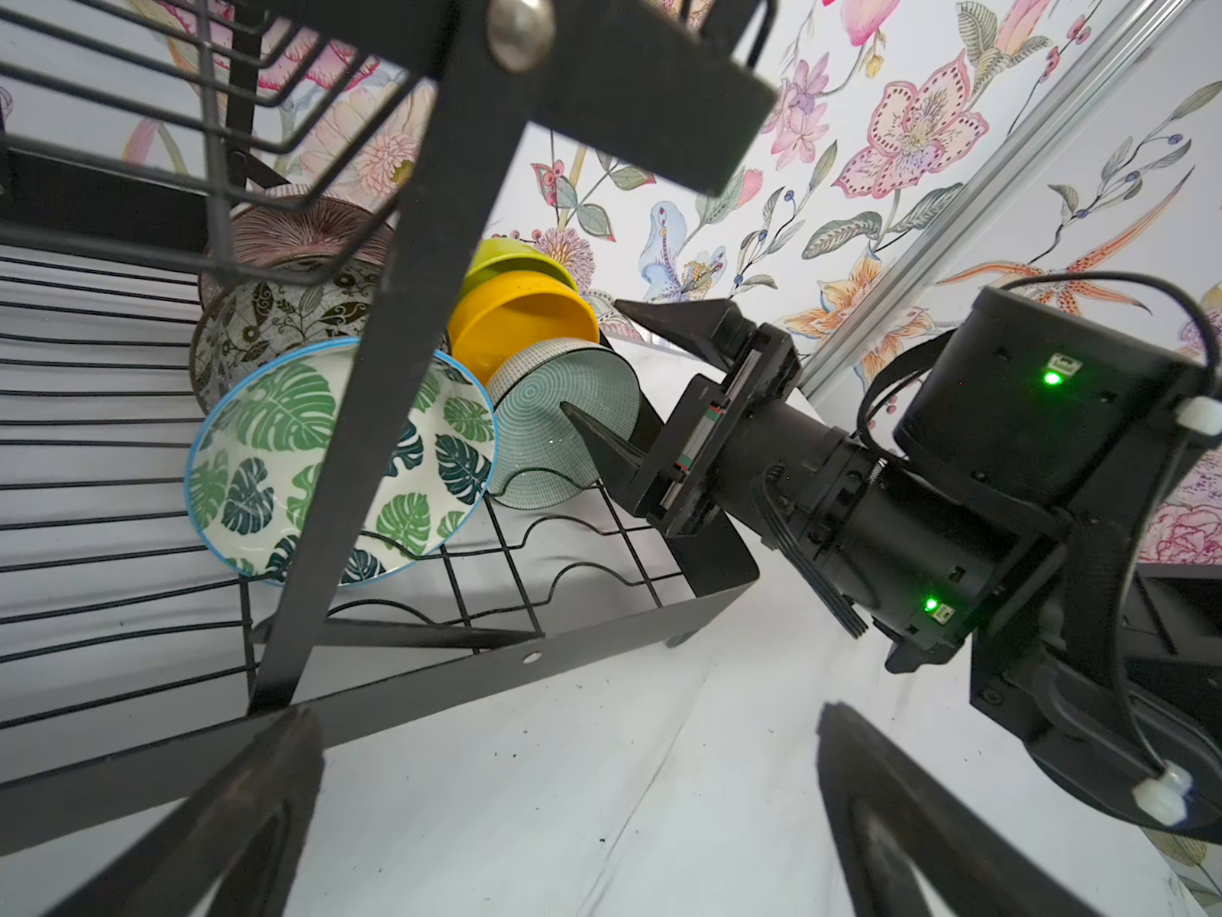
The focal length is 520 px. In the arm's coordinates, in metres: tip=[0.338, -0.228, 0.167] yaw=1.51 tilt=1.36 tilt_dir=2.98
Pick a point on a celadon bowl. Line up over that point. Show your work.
Celadon bowl: pixel (535, 429)
Going straight down, the gripper lands: below the picture
Gap right in the picture ~ 0.031 m
Gap up in the picture ~ 0.230 m
Picture right, in the arm's axes = (cos(yaw), sin(yaw)) = (cos(1.51), sin(1.51)) = (0.061, 0.998)
Picture up, in the arm's axes = (-sin(yaw), cos(yaw)) = (-0.998, 0.061)
Move = gap right * picture right + gap up * picture up = 0.031 * (0.061, 0.998) + 0.230 * (-0.998, 0.061) = (-0.228, 0.045) m
New position = tip + move = (0.338, -0.228) + (-0.228, 0.045) = (0.110, -0.183) m
Length of the move = sqrt((-0.228)**2 + 0.045**2) = 0.232 m
Lined up before the move (within 0.02 m)? 0.232 >= 0.02, so no
